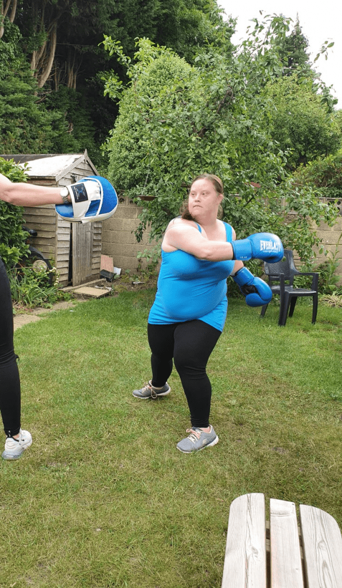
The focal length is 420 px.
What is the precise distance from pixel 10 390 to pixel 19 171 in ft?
16.3

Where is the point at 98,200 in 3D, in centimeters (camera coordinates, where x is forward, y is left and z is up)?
(192, 33, 43)

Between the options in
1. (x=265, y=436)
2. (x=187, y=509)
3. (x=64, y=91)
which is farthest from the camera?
(x=64, y=91)

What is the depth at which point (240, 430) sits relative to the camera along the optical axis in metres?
2.93

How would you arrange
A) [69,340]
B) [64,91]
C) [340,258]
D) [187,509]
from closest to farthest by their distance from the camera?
[187,509]
[69,340]
[340,258]
[64,91]

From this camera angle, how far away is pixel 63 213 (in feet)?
6.22

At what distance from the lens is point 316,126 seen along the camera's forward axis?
17.4 m

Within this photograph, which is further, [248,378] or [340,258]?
[340,258]

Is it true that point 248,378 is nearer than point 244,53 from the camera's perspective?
Yes

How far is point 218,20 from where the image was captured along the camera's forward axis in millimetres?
5512

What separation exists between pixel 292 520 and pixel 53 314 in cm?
491

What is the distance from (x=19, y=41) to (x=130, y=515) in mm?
15488

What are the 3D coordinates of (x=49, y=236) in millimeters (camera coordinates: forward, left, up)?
(7020, 2034, 967)

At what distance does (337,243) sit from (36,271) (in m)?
5.49

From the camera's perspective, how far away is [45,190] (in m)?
1.87

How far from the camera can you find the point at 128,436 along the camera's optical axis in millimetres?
2752

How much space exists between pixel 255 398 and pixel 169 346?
1058 mm

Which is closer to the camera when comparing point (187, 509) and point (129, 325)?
point (187, 509)

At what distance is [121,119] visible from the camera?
10531 mm

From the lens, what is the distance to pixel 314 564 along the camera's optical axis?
114cm

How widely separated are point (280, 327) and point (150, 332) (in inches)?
125

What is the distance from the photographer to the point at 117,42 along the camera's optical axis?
6.29 m

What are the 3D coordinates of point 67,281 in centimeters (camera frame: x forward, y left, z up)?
(754, 187, 22)
